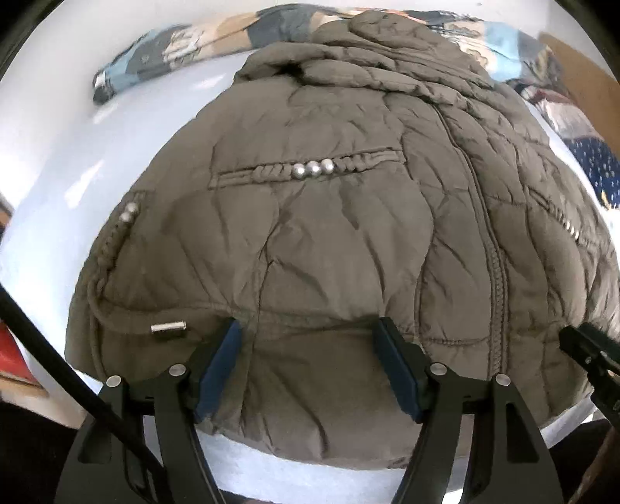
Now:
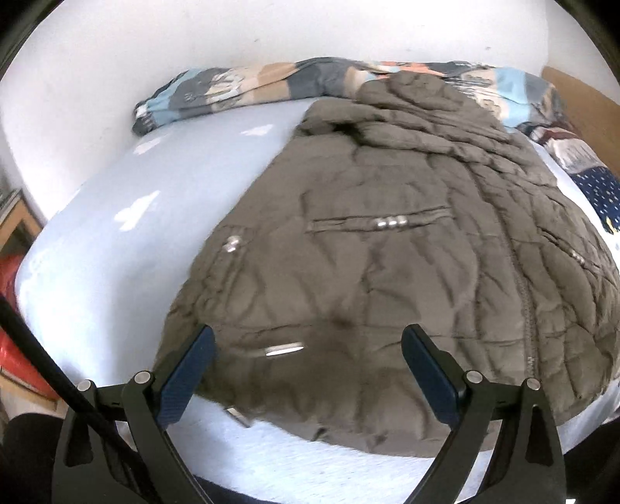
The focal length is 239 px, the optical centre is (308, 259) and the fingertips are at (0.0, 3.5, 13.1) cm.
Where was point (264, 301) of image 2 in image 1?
[147, 279]
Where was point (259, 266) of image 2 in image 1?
[149, 237]
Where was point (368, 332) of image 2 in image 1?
[262, 318]
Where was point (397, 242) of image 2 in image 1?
[315, 196]
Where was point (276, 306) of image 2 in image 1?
[159, 284]
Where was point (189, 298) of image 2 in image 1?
[84, 279]
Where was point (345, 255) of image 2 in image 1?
[247, 216]
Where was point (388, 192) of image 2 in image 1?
[318, 131]
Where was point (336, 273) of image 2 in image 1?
[230, 240]
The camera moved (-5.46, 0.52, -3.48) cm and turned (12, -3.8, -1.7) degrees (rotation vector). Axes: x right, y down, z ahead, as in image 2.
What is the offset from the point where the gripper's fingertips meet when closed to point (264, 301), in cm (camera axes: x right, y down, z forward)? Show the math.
In image 1: (147, 279)
Lens distortion: too large to triangulate
Depth: about 14.7 cm
Right of the camera = (x - centre x) * depth / focal length = (264 - 308) * 14.7 / 239 = -2.7 cm
Down from the camera = (y - centre y) * depth / focal length = (301 - 259) * 14.7 / 239 = 2.6 cm
Offset = (right, down, depth) - fingertips = (-2.7, 2.6, 14.7) - (0.0, 3.5, 13.1) = (-2.7, -0.9, 1.6) cm
Between the fingers? no
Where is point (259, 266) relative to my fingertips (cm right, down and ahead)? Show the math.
In image 1: (149, 237)
Lens distortion: too large to triangulate
Depth: about 16.2 cm
Right of the camera = (x - centre x) * depth / focal length = (259 - 308) * 16.2 / 239 = -3.3 cm
Down from the camera = (y - centre y) * depth / focal length = (266 - 259) * 16.2 / 239 = 0.5 cm
Offset = (right, down, depth) - fingertips = (-3.3, 0.5, 16.2) - (0.0, 3.5, 13.1) = (-3.3, -3.0, 3.1) cm
Between the fingers? no
